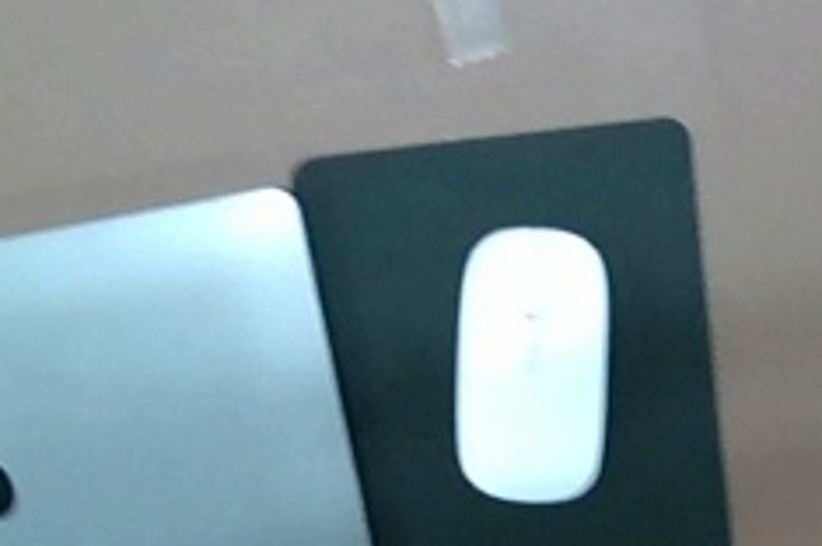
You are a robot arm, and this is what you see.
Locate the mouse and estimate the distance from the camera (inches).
(533, 362), 21.7 inches
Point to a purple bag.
I can't tell, because I don't see any purple bag.
